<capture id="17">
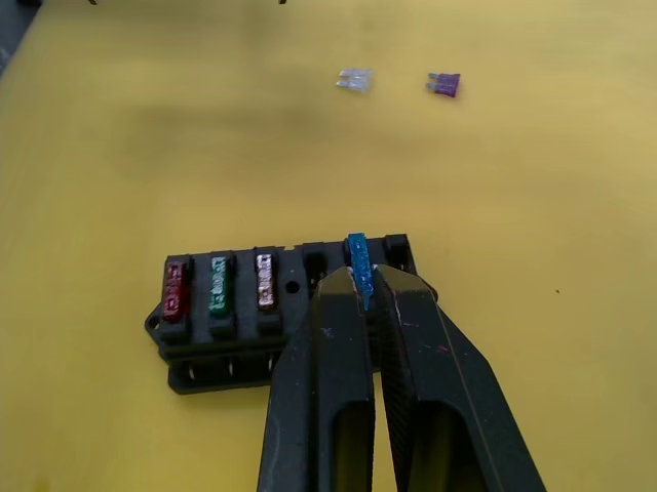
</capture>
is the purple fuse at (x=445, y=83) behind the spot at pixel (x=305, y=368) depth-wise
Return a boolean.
true

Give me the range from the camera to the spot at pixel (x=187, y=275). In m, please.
0.141 m

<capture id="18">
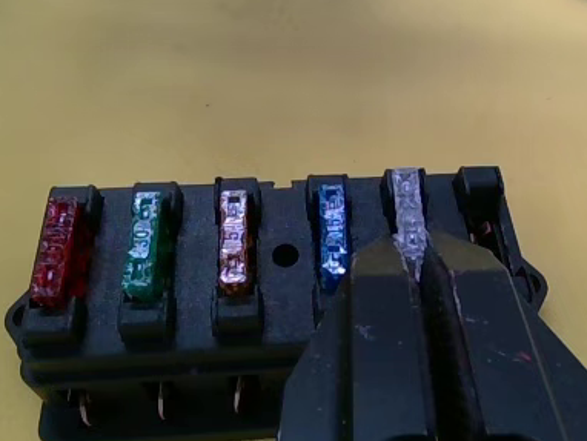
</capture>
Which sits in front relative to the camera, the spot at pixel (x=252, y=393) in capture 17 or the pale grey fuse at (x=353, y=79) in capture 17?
the spot at pixel (x=252, y=393) in capture 17

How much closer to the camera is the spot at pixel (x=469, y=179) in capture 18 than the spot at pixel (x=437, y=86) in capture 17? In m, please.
0.103 m

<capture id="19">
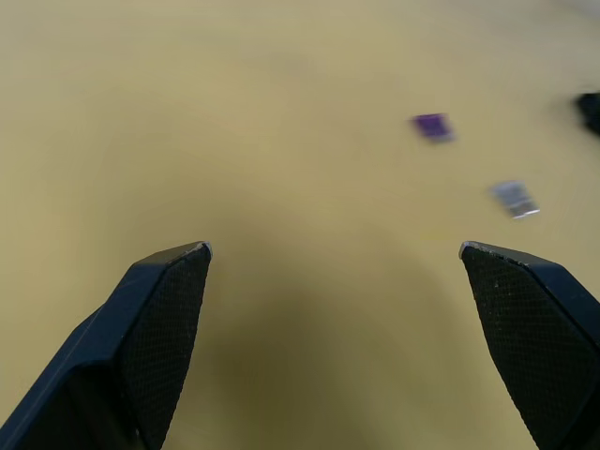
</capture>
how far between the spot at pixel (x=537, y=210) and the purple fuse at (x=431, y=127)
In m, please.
0.064 m

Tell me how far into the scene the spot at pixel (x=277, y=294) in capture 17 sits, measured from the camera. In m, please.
0.140 m

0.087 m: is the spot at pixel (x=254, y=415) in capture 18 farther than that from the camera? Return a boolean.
true

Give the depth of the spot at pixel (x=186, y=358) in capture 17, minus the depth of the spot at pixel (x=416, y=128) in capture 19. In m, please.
-0.050 m

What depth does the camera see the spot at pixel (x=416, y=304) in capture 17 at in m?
0.075 m

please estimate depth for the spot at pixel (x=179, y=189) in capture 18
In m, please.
0.133 m

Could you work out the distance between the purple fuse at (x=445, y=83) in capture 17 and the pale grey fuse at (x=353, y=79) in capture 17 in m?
0.054 m

